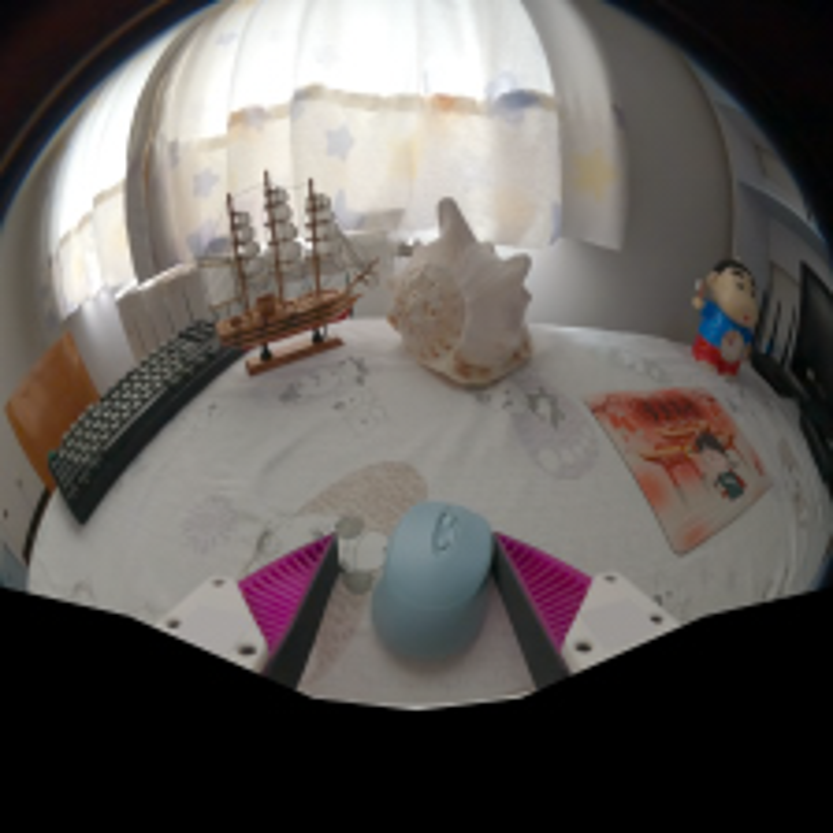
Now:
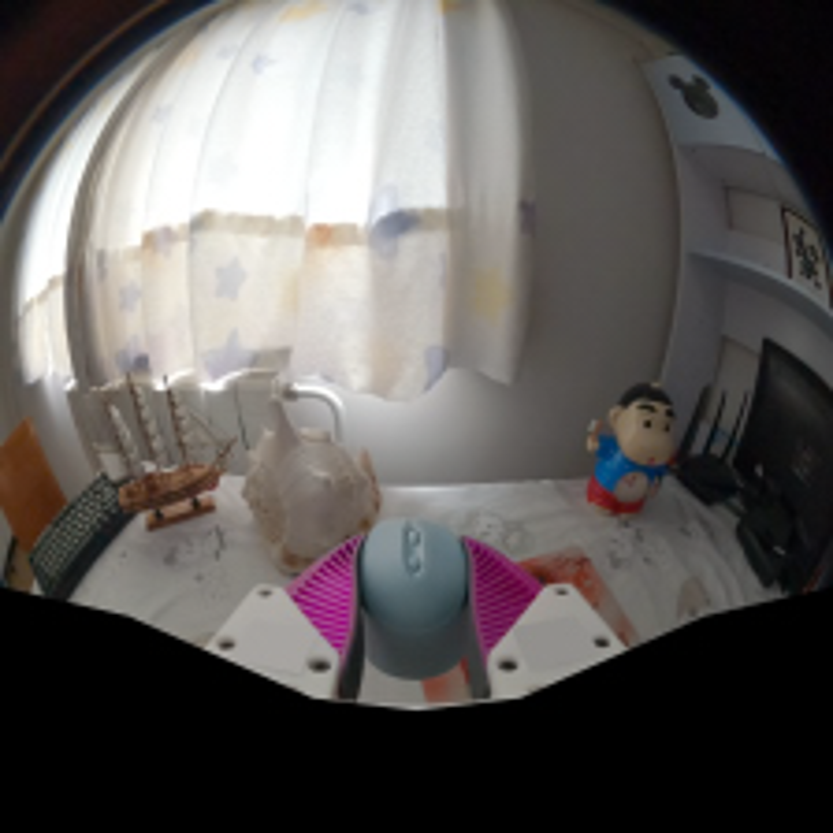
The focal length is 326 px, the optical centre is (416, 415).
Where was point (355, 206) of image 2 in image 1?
[471, 86]
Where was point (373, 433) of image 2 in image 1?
hidden
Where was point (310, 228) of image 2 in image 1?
[432, 97]
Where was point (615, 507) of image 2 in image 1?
[720, 365]
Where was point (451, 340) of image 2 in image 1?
[563, 207]
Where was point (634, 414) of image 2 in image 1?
[728, 278]
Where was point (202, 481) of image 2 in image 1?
[334, 304]
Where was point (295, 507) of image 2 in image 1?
[480, 299]
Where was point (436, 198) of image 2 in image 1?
[548, 88]
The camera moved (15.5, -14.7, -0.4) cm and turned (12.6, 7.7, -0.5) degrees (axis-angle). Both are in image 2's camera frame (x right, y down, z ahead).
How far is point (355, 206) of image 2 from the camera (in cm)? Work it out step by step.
In image 1: (471, 86)
Lens distortion: too large to triangulate
Depth ≈ 45.4 cm
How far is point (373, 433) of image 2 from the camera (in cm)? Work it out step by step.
In image 1: hidden, so can't triangulate
Depth ≈ 70.0 cm
